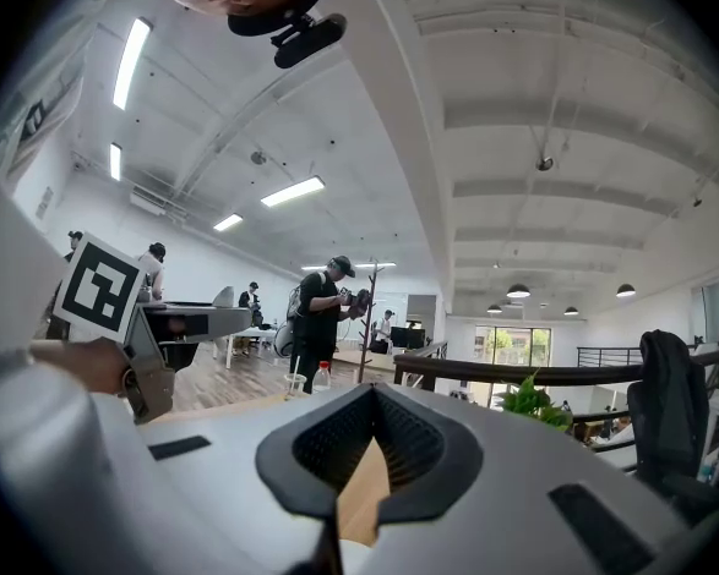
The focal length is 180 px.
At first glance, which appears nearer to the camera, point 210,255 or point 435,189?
point 435,189

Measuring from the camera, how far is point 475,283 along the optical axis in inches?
244.05

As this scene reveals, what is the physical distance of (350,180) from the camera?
10.667 feet

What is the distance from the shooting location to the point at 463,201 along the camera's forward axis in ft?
10.375

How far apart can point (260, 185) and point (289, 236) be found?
237.1 centimetres

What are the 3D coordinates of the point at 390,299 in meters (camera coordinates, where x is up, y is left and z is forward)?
(-0.376, -0.991, 5.926)

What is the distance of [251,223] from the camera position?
16.719 ft

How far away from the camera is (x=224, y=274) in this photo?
5088 millimetres

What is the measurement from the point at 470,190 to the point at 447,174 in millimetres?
570

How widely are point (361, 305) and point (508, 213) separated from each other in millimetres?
3822

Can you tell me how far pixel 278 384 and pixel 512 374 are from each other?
3171 millimetres

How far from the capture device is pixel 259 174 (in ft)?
10.449

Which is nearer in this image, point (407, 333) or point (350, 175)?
point (350, 175)

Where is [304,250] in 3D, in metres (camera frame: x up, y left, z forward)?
(1.401, 2.066, 6.786)

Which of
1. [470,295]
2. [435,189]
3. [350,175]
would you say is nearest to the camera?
[435,189]

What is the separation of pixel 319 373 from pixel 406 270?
5773 millimetres

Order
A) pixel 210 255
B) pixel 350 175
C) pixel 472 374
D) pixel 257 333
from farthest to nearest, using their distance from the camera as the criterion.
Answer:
pixel 210 255, pixel 257 333, pixel 350 175, pixel 472 374

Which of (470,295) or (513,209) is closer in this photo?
(513,209)

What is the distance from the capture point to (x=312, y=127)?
2204 millimetres

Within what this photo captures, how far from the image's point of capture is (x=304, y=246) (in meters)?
6.465

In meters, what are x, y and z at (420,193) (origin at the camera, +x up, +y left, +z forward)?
(0.723, -0.460, 1.295)

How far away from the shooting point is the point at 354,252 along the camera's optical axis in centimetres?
650.2

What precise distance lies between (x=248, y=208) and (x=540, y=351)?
10.353 m
